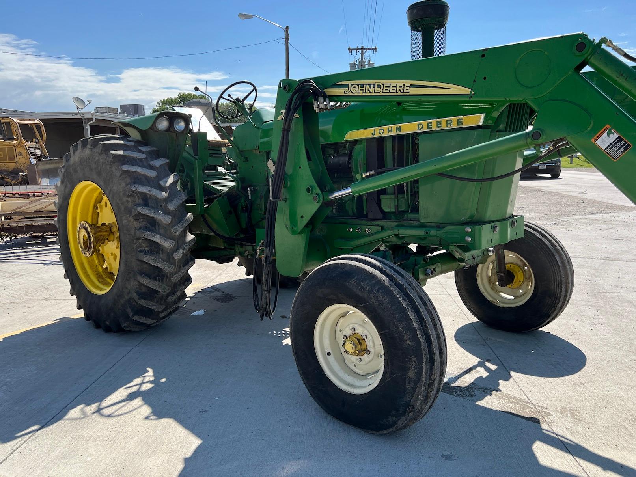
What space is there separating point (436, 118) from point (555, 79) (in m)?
0.76

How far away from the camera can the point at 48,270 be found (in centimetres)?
644

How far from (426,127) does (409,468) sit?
6.56ft

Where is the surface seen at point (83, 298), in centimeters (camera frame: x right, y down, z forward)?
(-213, 55, 434)

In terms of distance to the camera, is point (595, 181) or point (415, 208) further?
point (595, 181)

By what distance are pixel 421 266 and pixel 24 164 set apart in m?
13.5

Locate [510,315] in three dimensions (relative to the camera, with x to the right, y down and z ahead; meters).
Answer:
(1.68, 0.67, 4.16)

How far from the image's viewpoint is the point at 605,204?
38.1 feet

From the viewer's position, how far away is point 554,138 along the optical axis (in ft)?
8.21

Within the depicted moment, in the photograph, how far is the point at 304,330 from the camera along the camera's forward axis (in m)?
2.91

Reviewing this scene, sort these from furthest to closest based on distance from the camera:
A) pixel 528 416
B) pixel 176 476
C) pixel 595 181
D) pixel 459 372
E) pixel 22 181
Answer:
pixel 595 181 > pixel 22 181 > pixel 459 372 > pixel 528 416 > pixel 176 476

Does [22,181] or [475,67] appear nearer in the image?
[475,67]

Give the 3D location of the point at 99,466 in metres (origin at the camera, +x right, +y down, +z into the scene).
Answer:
(-1.12, 1.16, 2.43)

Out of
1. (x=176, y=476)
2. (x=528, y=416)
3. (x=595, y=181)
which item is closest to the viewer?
(x=176, y=476)

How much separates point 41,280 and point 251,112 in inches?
137

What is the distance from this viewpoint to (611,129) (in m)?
2.40

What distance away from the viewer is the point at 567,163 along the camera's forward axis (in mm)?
32156

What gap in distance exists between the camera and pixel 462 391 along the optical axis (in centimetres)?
318

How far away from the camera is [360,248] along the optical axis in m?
3.77

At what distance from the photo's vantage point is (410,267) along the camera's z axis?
3.46 m

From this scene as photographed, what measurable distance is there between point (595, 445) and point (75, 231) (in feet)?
14.4

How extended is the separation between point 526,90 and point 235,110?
3.33 m

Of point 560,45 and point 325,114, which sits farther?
point 325,114
